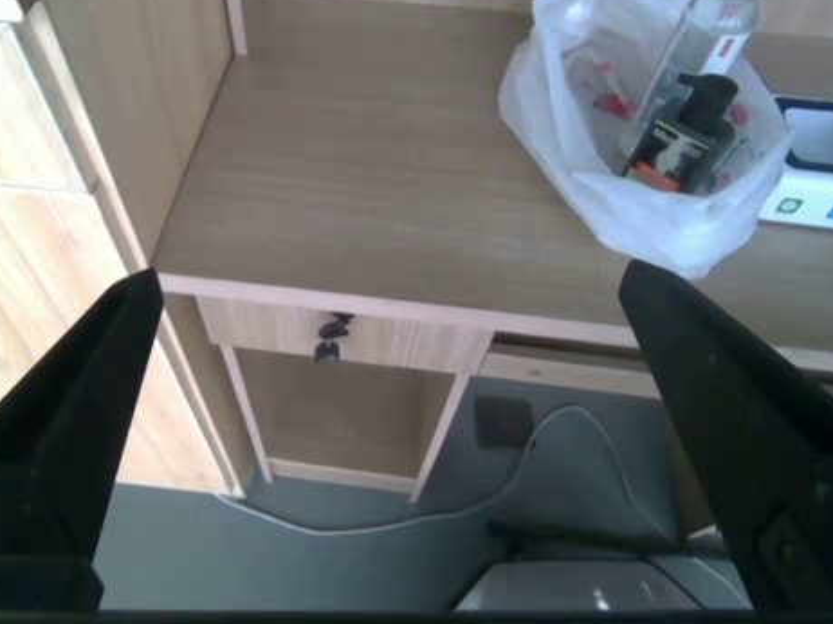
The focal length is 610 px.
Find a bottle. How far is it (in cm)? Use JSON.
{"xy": [687, 137], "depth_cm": 47.9}
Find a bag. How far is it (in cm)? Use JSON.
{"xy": [624, 13], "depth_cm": 59.5}
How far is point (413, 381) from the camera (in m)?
1.07
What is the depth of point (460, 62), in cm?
67.5
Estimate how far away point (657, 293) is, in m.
0.12
